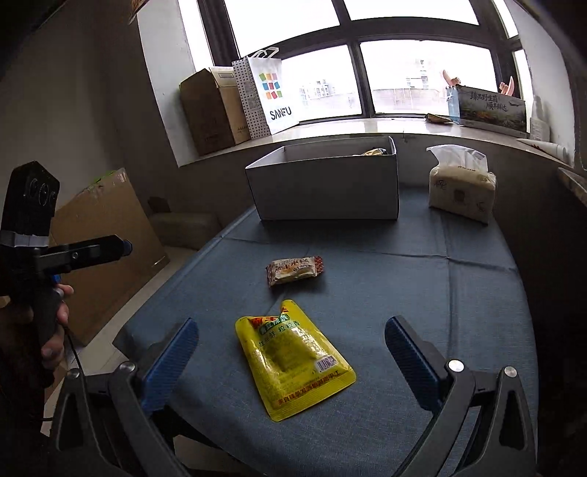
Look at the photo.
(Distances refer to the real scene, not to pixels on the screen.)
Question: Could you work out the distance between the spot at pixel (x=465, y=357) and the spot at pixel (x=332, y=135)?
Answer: I get 56.6 centimeters.

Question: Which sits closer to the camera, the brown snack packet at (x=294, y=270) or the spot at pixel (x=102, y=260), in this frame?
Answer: The spot at pixel (x=102, y=260) is nearer the lens.

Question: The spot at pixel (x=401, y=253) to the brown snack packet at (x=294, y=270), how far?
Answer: I'd say 15.9 centimeters.

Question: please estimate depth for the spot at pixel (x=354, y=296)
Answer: The camera is 26.2 centimeters from the spot at pixel (x=354, y=296).

